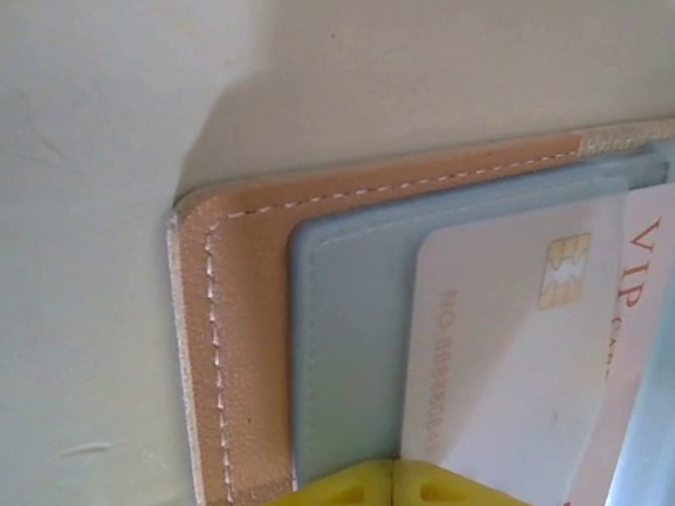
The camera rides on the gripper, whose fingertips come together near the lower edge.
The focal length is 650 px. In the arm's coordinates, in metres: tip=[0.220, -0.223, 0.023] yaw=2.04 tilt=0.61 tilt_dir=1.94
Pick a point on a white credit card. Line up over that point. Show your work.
White credit card: at (514, 291)
Where the gripper would land: (360, 457)
Error right in the picture ~ 0.022 m
Error up in the picture ~ 0.026 m
Picture right, in the arm's axes = (cos(yaw), sin(yaw)) = (cos(2.04), sin(2.04)) = (-0.452, 0.892)
Picture up, in the arm's axes = (-sin(yaw), cos(yaw)) = (-0.892, -0.452)
Move = error right * picture right + error up * picture up = 0.022 * (-0.452, 0.892) + 0.026 * (-0.892, -0.452) = (-0.033, 0.008) m
Goal = tip + move = (0.220, -0.223) + (-0.033, 0.008) = (0.187, -0.215) m
Distance to move = sqrt((-0.033)**2 + 0.008**2) = 0.034 m
Already lined up (within 0.02 m)? 0.034 >= 0.02, so no
